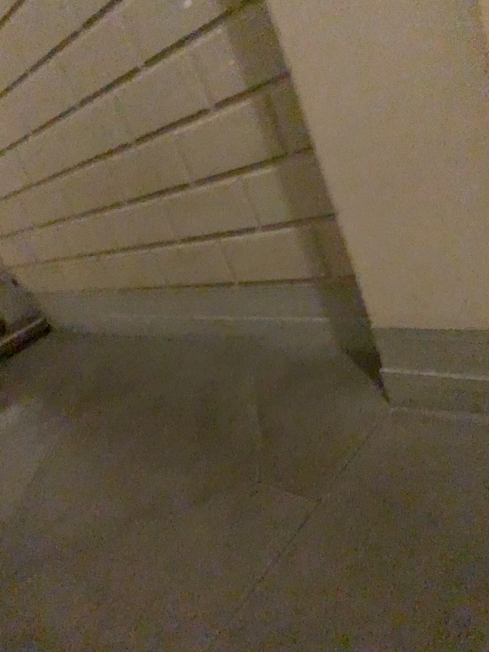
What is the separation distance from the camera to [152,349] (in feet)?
11.7

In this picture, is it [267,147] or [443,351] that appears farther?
[267,147]

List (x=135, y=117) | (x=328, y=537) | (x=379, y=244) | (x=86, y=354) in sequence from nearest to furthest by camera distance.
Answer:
(x=328, y=537)
(x=379, y=244)
(x=135, y=117)
(x=86, y=354)

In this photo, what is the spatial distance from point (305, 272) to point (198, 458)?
0.95 metres

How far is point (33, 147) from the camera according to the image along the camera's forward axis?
3455 mm

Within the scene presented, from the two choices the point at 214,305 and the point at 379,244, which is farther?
the point at 214,305

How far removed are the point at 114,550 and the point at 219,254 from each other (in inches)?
59.5

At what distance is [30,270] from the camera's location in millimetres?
4473

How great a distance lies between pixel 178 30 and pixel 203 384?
5.40 feet

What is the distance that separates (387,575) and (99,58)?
8.13ft

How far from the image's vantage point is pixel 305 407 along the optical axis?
7.41 feet

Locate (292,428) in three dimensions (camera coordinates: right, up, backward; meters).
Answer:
(0.20, -0.44, -2.17)

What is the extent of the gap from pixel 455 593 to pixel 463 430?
592 millimetres

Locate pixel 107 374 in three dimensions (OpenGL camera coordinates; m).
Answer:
(-0.88, -0.36, -3.50)

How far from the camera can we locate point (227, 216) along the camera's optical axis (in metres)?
2.63

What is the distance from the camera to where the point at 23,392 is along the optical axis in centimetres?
380

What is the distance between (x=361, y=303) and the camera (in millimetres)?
1956

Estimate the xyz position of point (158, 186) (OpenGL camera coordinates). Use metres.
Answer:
(-0.45, 0.70, -2.84)

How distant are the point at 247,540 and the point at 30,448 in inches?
67.2

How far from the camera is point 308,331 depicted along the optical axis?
264cm

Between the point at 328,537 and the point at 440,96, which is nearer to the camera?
the point at 440,96

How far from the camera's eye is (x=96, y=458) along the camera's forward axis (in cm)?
256

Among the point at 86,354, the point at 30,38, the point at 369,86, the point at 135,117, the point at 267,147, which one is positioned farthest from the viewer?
the point at 86,354
